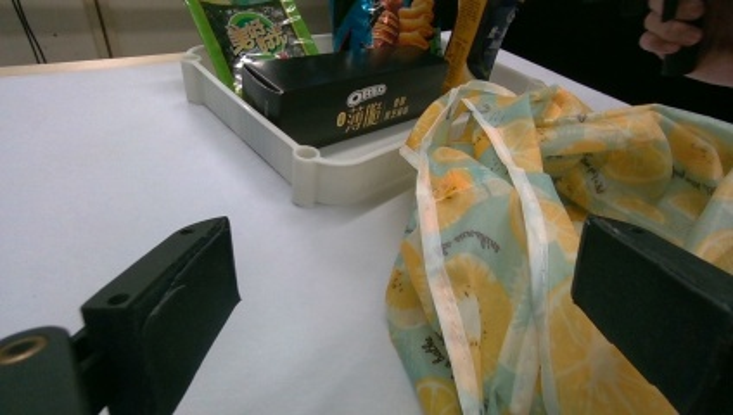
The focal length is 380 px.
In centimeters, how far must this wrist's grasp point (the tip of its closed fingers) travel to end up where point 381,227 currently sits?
13.4

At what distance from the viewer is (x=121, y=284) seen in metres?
0.064

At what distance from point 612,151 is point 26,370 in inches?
11.01

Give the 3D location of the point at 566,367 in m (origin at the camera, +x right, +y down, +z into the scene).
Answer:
(0.053, 0.042, 0.099)

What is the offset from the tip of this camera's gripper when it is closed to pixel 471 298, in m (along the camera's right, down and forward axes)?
(0.027, 0.024, 0.018)

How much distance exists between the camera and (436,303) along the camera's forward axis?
0.133 meters

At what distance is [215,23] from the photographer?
32.1cm

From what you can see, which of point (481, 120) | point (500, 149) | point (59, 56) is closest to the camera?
point (500, 149)

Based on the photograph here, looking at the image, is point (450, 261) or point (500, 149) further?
point (500, 149)

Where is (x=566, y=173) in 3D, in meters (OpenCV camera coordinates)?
(0.136, -0.023, 0.254)

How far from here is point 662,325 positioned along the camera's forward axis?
6.8cm

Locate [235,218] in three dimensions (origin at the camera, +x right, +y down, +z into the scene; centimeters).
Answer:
(-8.0, 0.7, 23.1)

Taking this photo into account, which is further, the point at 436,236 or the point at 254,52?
the point at 254,52

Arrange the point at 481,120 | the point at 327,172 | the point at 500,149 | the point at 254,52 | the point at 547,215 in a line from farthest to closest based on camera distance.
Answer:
1. the point at 254,52
2. the point at 327,172
3. the point at 481,120
4. the point at 500,149
5. the point at 547,215

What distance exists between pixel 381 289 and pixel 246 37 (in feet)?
0.859

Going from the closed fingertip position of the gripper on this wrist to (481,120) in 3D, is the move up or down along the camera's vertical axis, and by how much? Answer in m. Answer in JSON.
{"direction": "up", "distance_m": 0.054}

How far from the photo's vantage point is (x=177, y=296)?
6.8 centimetres

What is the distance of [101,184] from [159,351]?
0.722 feet

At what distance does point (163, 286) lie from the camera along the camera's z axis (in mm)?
66

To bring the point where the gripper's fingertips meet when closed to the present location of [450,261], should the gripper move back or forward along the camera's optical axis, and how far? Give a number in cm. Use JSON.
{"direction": "forward", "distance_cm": 2.6}

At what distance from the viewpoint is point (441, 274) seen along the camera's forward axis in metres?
0.138

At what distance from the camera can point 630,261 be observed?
7.6 cm

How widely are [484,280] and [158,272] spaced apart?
0.105m

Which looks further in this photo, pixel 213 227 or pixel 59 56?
pixel 59 56

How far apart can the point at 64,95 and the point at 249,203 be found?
0.198 meters

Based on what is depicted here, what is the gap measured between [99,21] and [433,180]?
1.567 m

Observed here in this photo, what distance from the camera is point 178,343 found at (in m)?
0.068
